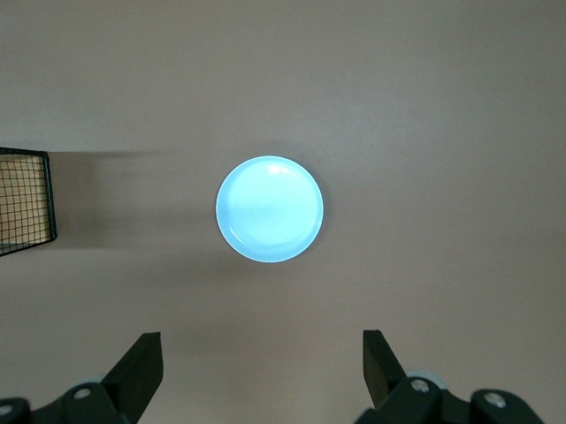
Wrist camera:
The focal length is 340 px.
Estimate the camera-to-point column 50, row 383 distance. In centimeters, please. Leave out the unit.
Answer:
64.8
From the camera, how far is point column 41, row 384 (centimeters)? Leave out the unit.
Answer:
64.8
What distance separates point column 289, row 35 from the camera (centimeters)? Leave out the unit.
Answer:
56.5
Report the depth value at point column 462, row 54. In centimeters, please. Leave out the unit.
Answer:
56.5
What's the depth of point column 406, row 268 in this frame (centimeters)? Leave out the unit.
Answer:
61.2
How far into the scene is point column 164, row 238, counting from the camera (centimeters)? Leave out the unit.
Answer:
61.0
